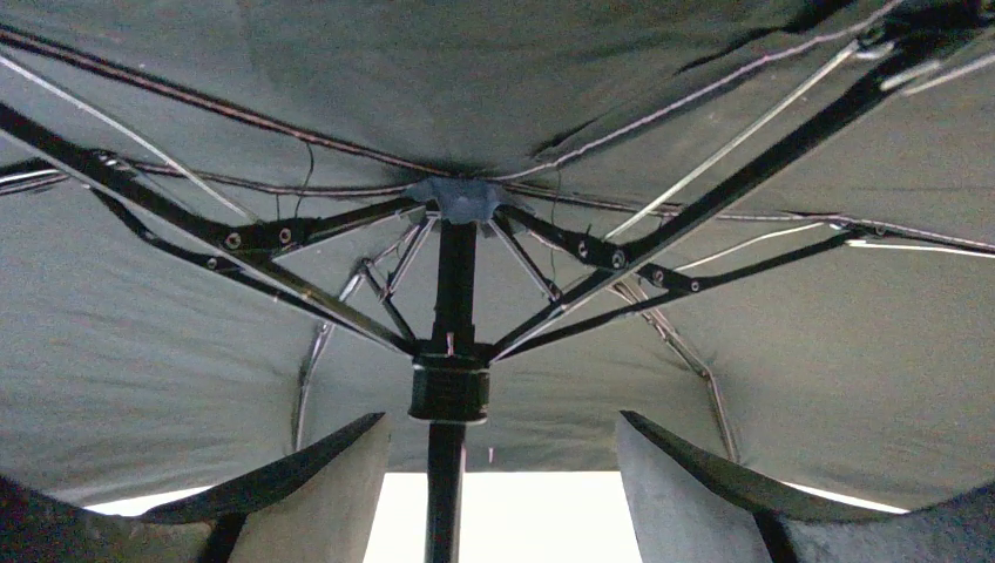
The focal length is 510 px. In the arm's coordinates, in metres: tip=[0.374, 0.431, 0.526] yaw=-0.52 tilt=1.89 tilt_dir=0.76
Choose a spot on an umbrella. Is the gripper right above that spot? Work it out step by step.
Umbrella: at (641, 151)
Going straight down, the gripper lands at: (498, 413)
Offset right in the image ~ 0.087 m
Offset up in the image ~ 0.071 m
Image right, in the arm's axes = (cos(yaw), sin(yaw)) = (cos(-0.52), sin(-0.52)) = (0.868, -0.497)
Image up, in the arm's axes = (-sin(yaw), cos(yaw)) = (0.497, 0.868)
Move = offset right * image right + offset up * image up = 0.087 * (0.868, -0.497) + 0.071 * (0.497, 0.868) = (0.111, 0.018) m
New position = tip + move = (0.374, 0.431) + (0.111, 0.018) = (0.485, 0.449) m
Length of the move = sqrt(0.111**2 + 0.018**2) = 0.112 m
Lined up (within 0.02 m)? 0.112 >= 0.02, so no
